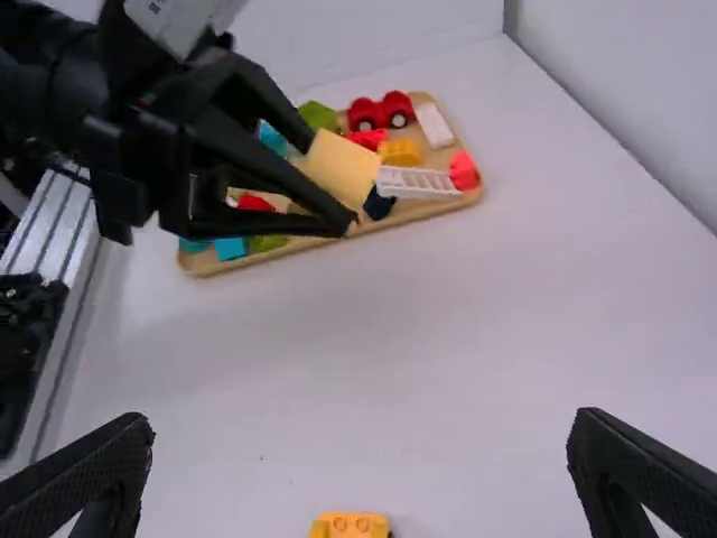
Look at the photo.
Relative to the camera, the yellow block at (x=342, y=167) sits at a depth of 19.9cm.
The actual distance between the yellow block at (x=342, y=167) and the wooden tray at (x=203, y=263) is close to 37.9cm.
The true width of the yellow block at (x=342, y=167) is 3.3cm.
Measured from the camera, the wooden tray at (x=203, y=263) is 53.0cm away.
